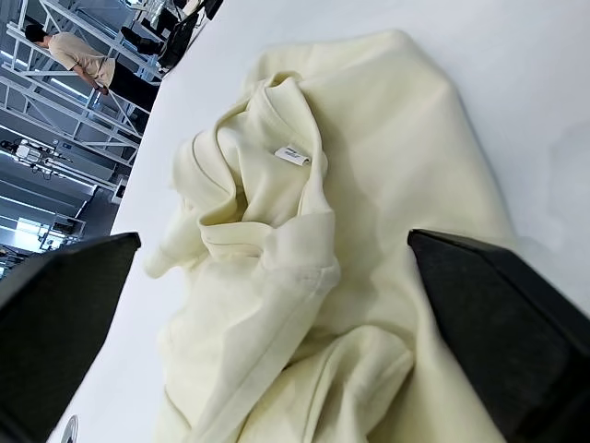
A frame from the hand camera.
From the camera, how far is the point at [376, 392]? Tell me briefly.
7.4 cm, roughly.
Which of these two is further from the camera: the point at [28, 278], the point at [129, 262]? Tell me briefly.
The point at [129, 262], it's more distant.
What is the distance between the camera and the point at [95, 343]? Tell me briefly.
Estimated at 7.6 cm.
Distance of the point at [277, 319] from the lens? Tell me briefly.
The point at [277, 319] sits about 8.0 cm away.
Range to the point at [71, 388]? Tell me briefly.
6.6 cm or so.
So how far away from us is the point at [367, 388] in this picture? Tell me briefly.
7.4 cm or so.
